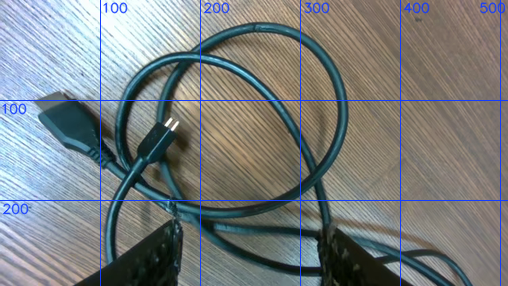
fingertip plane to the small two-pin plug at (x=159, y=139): 2.2 inches
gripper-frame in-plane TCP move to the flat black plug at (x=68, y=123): left by 4.0 inches; up by 0.8 inches
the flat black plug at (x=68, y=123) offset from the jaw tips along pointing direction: 2.4 inches
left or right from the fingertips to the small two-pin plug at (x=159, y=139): left
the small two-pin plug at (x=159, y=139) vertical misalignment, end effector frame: up by 0.5 inches
